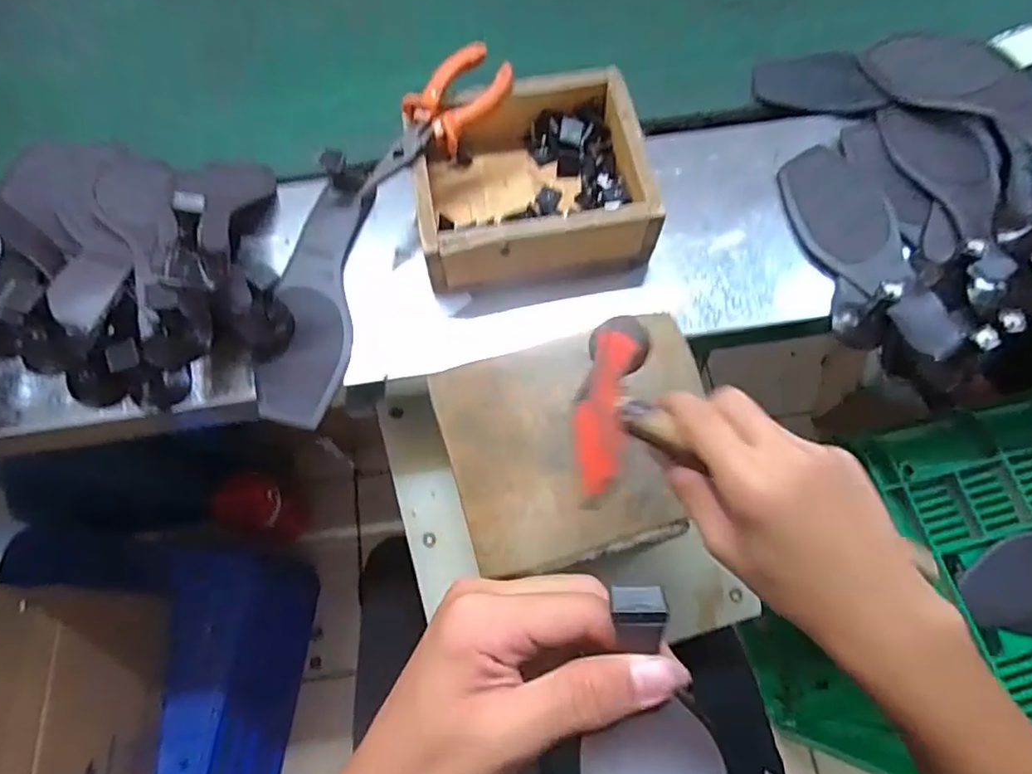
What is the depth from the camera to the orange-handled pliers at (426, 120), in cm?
45.1
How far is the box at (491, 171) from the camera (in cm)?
48.4
